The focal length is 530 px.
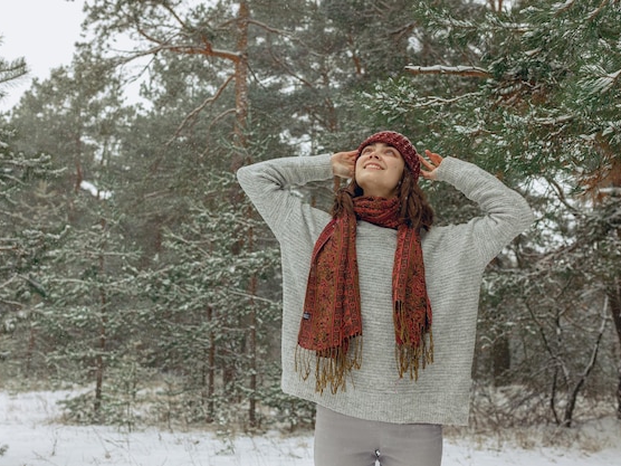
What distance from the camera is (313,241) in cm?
211

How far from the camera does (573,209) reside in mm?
5178

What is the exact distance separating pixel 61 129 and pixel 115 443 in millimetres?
12817

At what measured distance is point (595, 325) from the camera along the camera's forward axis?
8544 mm

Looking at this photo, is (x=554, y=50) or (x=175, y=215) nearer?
(x=554, y=50)

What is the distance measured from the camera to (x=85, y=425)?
788 cm

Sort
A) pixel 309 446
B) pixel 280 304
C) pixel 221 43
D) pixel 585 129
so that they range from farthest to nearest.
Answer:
1. pixel 221 43
2. pixel 280 304
3. pixel 309 446
4. pixel 585 129

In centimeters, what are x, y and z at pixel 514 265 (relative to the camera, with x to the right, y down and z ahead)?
(365, 58, 936)

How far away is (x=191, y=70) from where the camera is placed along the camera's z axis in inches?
375

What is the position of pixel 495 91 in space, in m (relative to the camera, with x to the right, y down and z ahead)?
(1.07, -0.82, 3.03)

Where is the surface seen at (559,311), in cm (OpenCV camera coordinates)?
(315, 99, 661)

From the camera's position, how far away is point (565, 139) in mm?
2484

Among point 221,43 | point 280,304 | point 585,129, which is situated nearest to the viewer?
point 585,129

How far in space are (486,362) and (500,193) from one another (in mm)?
8417

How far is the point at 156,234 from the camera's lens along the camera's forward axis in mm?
14048

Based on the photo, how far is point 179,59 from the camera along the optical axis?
30.7 feet

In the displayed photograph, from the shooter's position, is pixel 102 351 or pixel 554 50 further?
pixel 102 351

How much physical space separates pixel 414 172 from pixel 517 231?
477 mm

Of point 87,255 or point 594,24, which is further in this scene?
point 87,255

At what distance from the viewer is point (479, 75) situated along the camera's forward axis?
10.5ft

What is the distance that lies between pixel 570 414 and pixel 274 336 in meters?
6.96

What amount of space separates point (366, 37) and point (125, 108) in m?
9.43

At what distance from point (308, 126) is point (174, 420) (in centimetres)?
655
